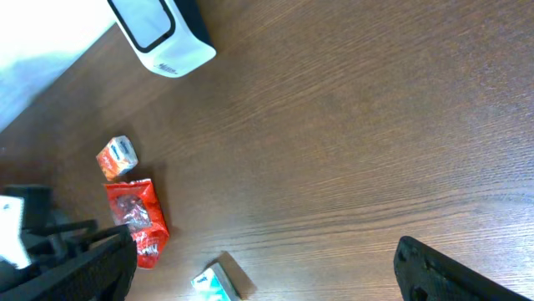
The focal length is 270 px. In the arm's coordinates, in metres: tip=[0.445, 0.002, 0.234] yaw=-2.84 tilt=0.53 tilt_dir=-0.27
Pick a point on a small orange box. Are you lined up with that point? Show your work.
Small orange box: at (118, 158)
Where the gripper would land: (359, 152)
Offset right in the picture ≈ -0.390 m
Offset up in the picture ≈ -0.037 m
Picture right, in the arm's axes = (cos(yaw), sin(yaw)) = (cos(-2.84), sin(-2.84)) = (-0.955, -0.297)
Picture up, in the arm's axes = (-sin(yaw), cos(yaw)) = (0.297, -0.955)
Move = offset right × picture right + offset up × picture up = -0.390 × (-0.955, -0.297) + (-0.037) × (0.297, -0.955) = (0.361, 0.151) m
Target = tip + move = (0.445, 0.002) + (0.361, 0.151) = (0.806, 0.153) m
Distance to move = √(0.361² + 0.151²) = 0.391 m
Lined up (within 0.02 m)? 0.391 ≥ 0.02, so no
